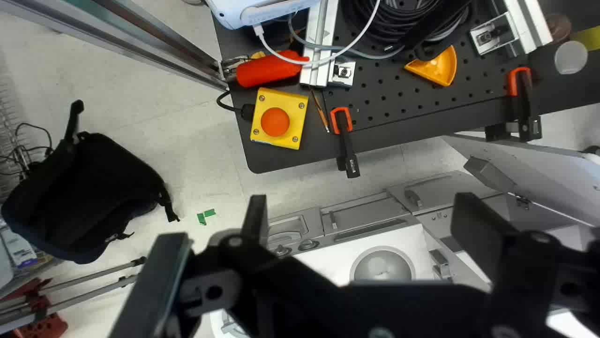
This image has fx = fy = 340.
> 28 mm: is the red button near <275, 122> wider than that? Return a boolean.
True
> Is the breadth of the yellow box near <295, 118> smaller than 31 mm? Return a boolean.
False
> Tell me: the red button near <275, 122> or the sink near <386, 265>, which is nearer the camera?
Going with the red button.
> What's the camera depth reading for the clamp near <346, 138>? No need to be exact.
Looks like 517 mm.
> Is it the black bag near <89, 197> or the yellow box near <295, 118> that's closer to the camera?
Going with the yellow box.
